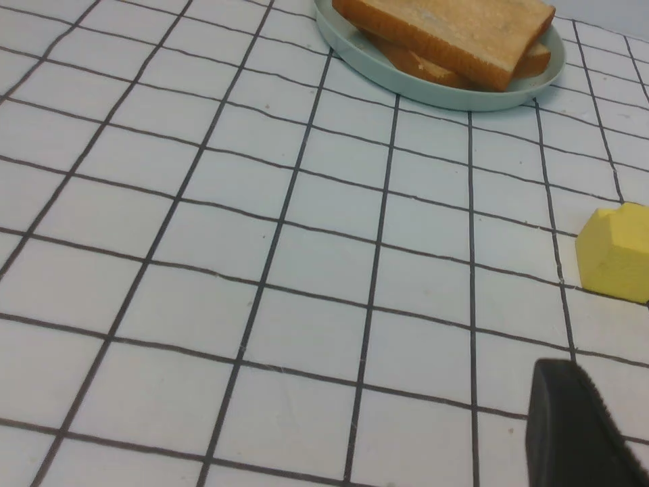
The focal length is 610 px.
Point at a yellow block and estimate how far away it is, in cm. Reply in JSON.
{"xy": [625, 251], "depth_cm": 28.3}
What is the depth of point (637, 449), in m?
0.246
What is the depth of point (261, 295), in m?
0.251
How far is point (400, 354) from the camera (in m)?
0.248
